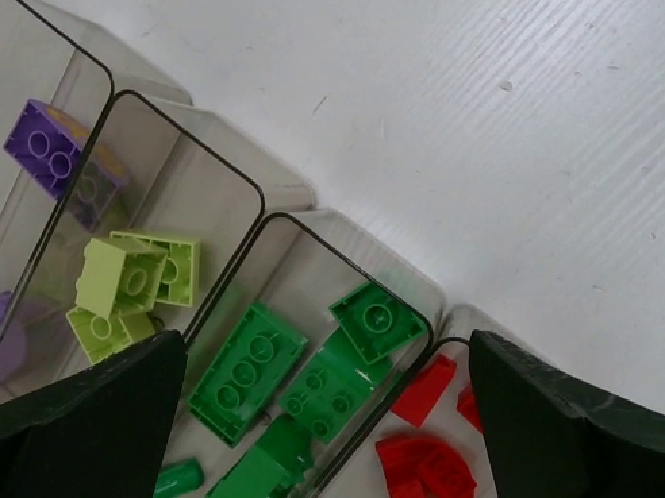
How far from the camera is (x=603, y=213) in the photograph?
217 millimetres

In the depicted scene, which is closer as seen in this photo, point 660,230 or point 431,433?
point 660,230

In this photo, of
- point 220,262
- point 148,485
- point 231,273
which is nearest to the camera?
point 148,485

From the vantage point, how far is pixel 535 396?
9.4 centimetres

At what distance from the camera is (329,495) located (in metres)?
0.270

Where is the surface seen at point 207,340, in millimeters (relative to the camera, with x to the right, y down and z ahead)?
(-62, 46, 260)

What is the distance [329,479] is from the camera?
20.4 cm

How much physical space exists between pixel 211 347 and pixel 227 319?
17mm

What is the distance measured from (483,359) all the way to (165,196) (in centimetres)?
19.7

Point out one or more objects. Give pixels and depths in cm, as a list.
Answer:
- purple brick [46,147]: 27.2 cm

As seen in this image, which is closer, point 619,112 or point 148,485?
point 148,485

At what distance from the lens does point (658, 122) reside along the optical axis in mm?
207

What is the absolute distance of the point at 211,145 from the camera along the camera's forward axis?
206 millimetres

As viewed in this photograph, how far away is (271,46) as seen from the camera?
0.822 feet

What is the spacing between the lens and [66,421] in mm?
89

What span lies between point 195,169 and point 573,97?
176mm

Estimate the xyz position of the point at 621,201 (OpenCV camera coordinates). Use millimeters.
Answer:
(118, -19, 214)

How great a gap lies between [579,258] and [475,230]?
0.147 ft
